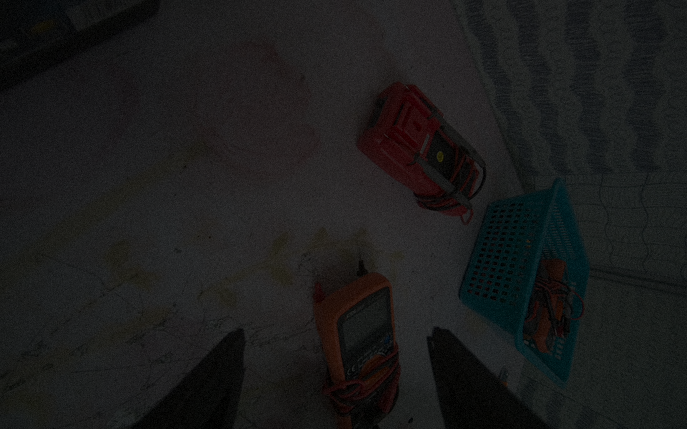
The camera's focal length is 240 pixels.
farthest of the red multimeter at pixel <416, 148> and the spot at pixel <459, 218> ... spot at pixel <459, 218>
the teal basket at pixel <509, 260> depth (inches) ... 15
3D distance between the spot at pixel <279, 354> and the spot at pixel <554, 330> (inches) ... 22
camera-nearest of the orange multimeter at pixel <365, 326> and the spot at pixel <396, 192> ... orange multimeter at pixel <365, 326>
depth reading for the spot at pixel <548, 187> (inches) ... 23
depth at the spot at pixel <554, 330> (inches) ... 19
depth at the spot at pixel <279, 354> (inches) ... 9
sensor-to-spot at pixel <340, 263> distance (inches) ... 11
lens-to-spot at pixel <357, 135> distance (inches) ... 11
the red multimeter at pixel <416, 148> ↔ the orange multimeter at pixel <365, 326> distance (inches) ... 7
